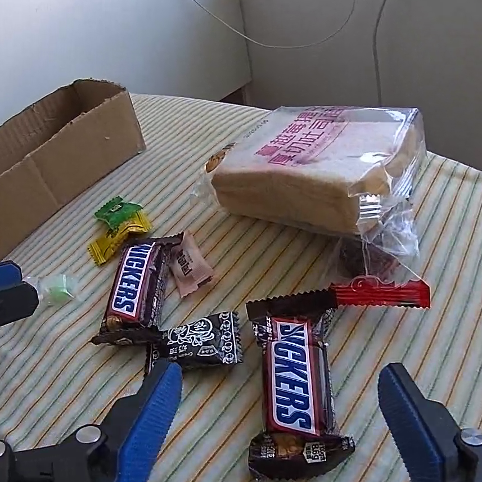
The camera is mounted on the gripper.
Input: After a horizontal mirror of the image, is the pink packet at pixel x=190, y=270 found to the left or right of the bagged bread loaf at pixel x=319, y=169?
Output: right
Input: Which way do you tap the bagged bread loaf at pixel x=319, y=169, left or right in this view, to close the gap between it and the pink packet at pixel x=190, y=270?
Output: left
Input: Would recording the width of the pink packet at pixel x=190, y=270 in place of the width of the bagged bread loaf at pixel x=319, y=169 overestimate or underestimate the true width of the bagged bread loaf at pixel x=319, y=169?
Output: underestimate
